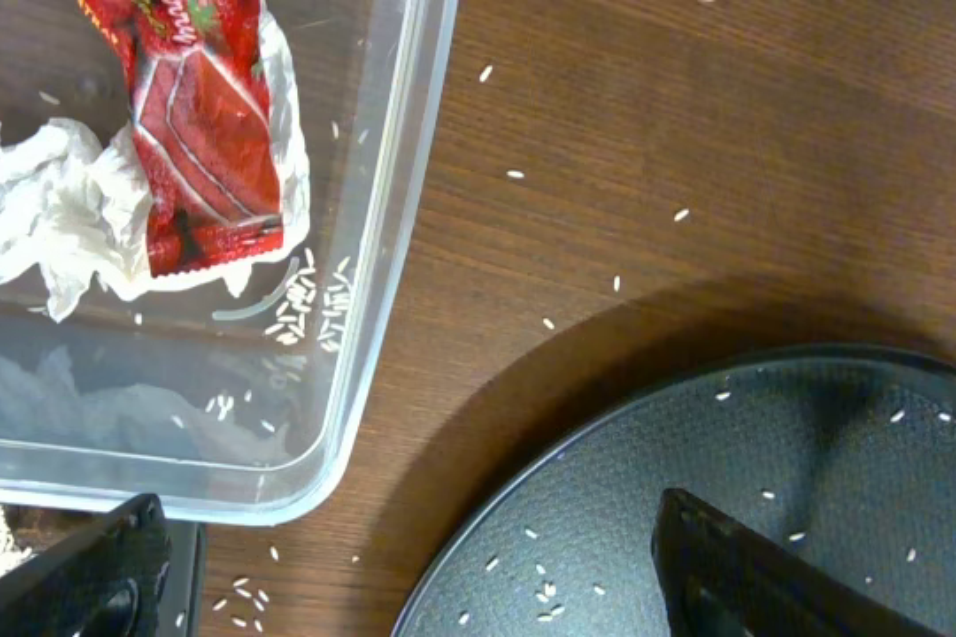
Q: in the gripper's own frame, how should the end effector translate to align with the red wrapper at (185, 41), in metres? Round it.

left by 0.07 and up by 0.07

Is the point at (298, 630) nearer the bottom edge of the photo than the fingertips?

yes

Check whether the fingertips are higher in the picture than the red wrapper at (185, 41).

no

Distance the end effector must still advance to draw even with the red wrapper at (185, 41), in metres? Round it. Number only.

0.12

